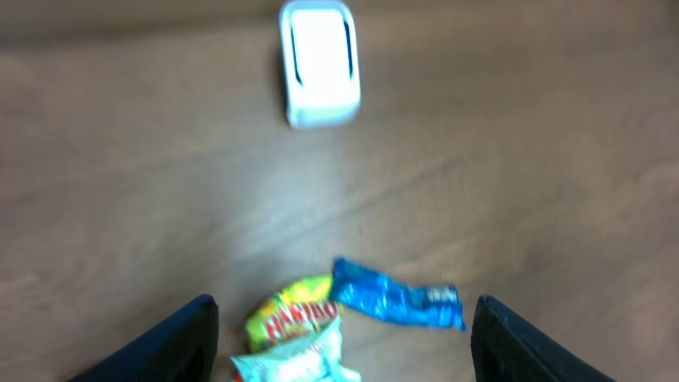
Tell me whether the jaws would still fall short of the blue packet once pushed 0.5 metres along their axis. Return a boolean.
false
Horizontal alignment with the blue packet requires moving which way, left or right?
right
